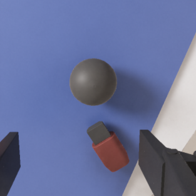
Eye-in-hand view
additional distance the plug at pixel (107, 147) beyond the ball at pixel (92, 82) - 3 cm
direct distance the plug at pixel (107, 147)–the ball at pixel (92, 82) - 5 cm
point (94, 41)-point (111, 180) closer to camera - point (94, 41)
distance from point (12, 88) to point (174, 78) - 11 cm
distance point (52, 121) to point (111, 180) - 6 cm
